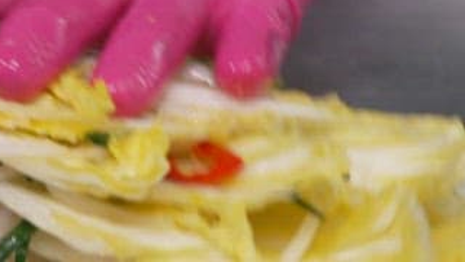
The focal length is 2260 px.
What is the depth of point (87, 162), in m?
0.71
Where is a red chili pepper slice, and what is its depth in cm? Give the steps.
Location: (212, 165)
Endpoints: (169, 171), (243, 160)
Apparent span = √((243 − 169)² + (171 − 160)²) = 75 px
True span ≈ 2.4 cm
Distance = focal length × true span ÷ apparent span = 2260 × 2.4 ÷ 75 = 72.3 cm
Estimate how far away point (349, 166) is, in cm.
73.6
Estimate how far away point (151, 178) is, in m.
0.70
